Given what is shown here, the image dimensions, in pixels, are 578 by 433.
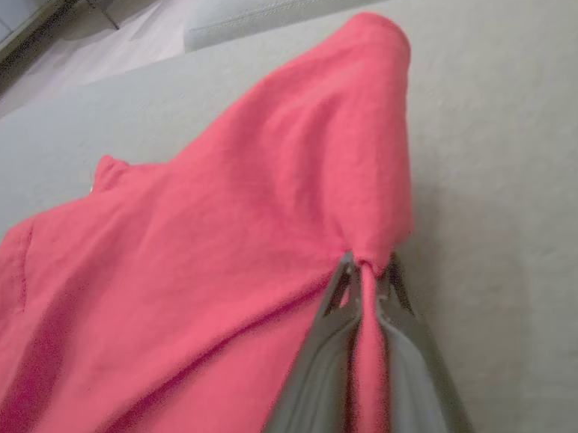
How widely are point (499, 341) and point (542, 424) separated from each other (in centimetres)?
2.6

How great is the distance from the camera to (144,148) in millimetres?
285

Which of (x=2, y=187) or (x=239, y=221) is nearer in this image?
(x=239, y=221)

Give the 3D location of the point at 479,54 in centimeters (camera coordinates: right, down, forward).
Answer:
(10.5, -9.1, 19.2)

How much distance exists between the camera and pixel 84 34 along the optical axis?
84.74 inches

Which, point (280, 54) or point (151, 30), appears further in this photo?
point (151, 30)

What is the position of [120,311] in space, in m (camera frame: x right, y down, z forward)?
(-0.063, 0.037, 0.156)

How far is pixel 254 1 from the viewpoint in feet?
1.677

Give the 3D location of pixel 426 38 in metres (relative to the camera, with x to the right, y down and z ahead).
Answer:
(0.085, -0.112, 0.223)

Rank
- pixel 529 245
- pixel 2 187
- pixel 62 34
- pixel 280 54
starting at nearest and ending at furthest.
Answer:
pixel 529 245 < pixel 280 54 < pixel 2 187 < pixel 62 34

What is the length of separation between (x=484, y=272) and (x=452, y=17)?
0.186 m

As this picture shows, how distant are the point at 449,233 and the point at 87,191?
24.4 centimetres

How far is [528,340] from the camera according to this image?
0.105m

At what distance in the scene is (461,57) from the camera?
197 millimetres

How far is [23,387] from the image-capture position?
0.529 ft

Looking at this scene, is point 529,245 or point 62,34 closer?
point 529,245

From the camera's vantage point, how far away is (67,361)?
0.531 ft

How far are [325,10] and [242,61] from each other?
0.217 metres

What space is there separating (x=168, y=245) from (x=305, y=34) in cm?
22.7

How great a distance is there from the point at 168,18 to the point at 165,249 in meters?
1.917

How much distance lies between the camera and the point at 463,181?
14.8 centimetres

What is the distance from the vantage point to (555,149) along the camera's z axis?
0.136 metres

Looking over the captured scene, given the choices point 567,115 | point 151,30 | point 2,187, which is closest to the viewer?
point 567,115
